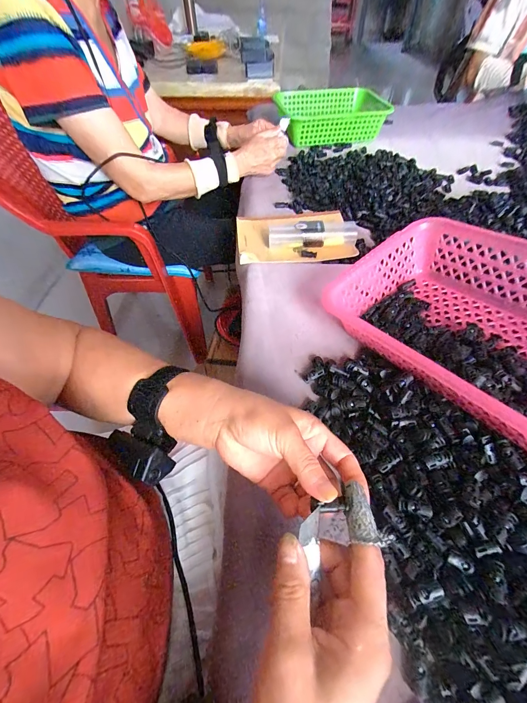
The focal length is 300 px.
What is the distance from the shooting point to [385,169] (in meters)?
0.640

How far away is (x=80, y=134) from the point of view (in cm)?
54.4

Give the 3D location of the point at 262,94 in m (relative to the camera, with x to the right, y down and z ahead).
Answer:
(-0.007, -1.162, 1.347)

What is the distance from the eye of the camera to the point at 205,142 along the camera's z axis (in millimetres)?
826

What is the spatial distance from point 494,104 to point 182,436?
1.492m

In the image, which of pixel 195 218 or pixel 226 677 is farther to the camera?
pixel 195 218

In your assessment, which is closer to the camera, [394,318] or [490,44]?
[394,318]

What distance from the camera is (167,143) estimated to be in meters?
0.842

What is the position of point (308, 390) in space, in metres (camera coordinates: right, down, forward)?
(0.054, 0.048, 0.363)

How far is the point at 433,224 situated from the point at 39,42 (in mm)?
652

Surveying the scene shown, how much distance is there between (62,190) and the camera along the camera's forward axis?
0.654 m

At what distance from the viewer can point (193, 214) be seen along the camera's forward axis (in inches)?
28.55

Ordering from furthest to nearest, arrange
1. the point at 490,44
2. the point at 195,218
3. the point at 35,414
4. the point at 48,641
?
the point at 490,44, the point at 195,218, the point at 35,414, the point at 48,641

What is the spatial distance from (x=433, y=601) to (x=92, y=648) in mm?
237

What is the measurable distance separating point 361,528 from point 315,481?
4.1 centimetres

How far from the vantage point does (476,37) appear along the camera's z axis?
951mm

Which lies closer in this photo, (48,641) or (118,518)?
(48,641)

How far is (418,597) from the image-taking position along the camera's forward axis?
0.763 ft

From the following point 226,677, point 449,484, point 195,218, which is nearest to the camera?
point 226,677

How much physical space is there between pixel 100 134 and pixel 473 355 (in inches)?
27.47

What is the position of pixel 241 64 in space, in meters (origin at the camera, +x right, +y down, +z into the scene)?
(-0.104, -1.382, 1.436)

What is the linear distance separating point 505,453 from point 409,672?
0.646 ft

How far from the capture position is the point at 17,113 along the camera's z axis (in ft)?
1.905
